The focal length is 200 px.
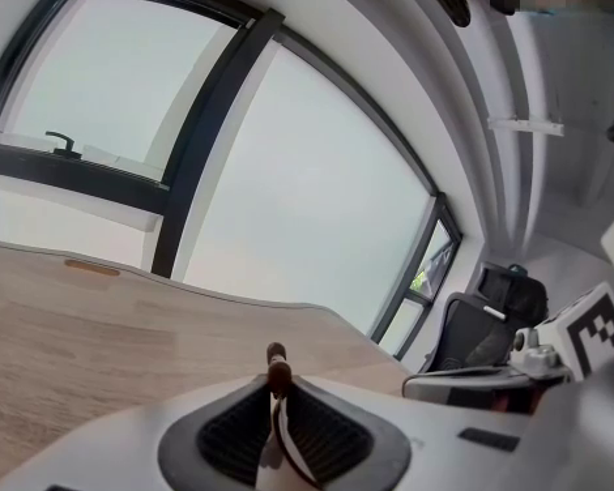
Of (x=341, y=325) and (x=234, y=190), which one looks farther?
(x=234, y=190)

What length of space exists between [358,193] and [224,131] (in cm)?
76.5

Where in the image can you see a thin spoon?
(280,405)

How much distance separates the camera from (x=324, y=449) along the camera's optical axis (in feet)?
0.179

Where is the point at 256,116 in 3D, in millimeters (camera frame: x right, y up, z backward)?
(-189, 538, -746)

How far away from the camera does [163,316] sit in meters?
0.235

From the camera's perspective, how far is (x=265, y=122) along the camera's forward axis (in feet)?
2.530

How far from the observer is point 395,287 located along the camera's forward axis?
160.5 centimetres

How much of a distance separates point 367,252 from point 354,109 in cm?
85.2

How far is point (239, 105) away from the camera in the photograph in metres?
0.693

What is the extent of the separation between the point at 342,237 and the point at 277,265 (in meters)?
0.425

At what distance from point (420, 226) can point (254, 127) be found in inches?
57.86

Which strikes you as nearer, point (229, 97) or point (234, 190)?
point (229, 97)

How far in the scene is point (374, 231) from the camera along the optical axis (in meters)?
1.292

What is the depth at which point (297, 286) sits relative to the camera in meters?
1.055

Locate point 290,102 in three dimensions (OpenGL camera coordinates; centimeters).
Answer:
(-5.3, 64.1, -80.7)

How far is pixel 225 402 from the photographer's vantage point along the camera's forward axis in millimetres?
56
